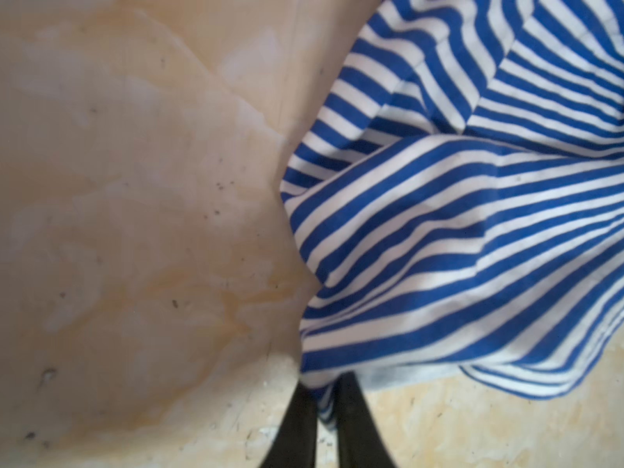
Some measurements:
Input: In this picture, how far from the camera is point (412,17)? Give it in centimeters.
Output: approx. 9.4 centimeters
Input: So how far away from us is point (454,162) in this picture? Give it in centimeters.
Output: approx. 9.4 centimeters
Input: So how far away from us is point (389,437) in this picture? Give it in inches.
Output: approx. 5.3 inches
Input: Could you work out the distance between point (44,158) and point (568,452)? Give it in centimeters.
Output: approx. 35.5 centimeters
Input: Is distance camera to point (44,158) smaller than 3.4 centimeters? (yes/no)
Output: no
